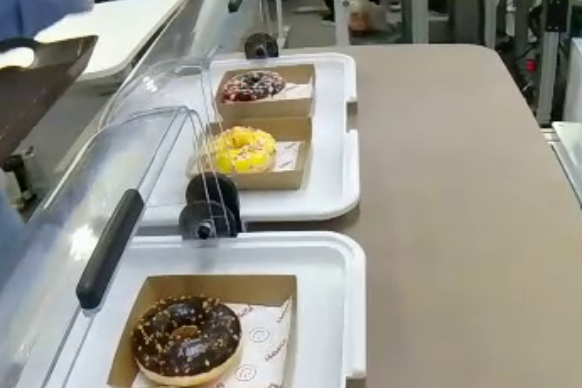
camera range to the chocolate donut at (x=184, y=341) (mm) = 489
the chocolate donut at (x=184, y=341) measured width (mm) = 89
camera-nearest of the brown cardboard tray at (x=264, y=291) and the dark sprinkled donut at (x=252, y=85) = brown cardboard tray
